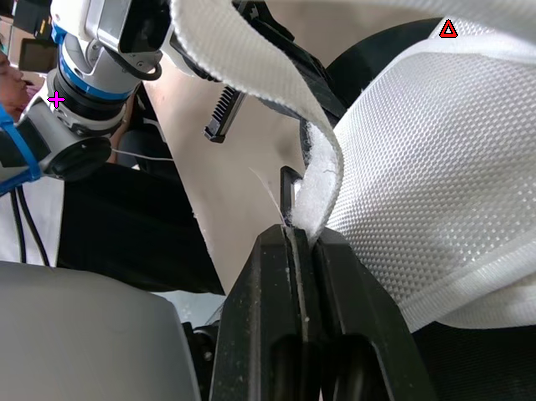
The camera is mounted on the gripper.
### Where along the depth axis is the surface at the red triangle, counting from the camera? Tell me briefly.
About 109 mm from the camera.

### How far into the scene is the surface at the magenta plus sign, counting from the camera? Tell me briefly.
It's about 264 mm away.

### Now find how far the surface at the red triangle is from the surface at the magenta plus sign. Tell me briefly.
Close to 283 mm.

